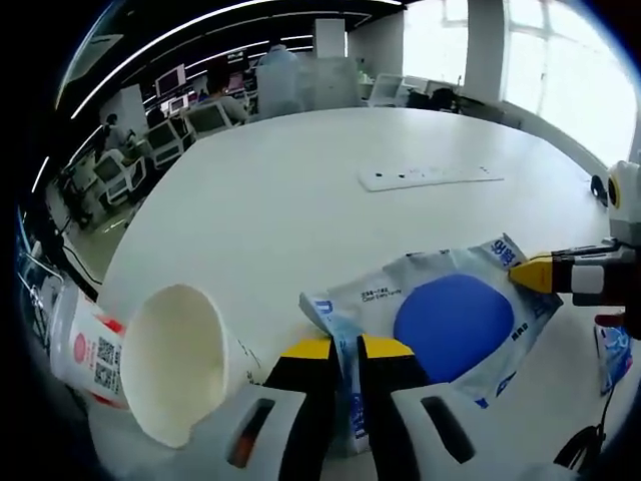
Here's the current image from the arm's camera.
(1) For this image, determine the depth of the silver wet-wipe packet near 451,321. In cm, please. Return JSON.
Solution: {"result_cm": 12.8}
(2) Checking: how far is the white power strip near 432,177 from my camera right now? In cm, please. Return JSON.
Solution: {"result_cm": 29.4}
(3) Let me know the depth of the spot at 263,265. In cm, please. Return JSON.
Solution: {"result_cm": 19.1}
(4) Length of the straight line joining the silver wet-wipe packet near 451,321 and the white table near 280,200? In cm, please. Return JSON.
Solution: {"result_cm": 23.1}
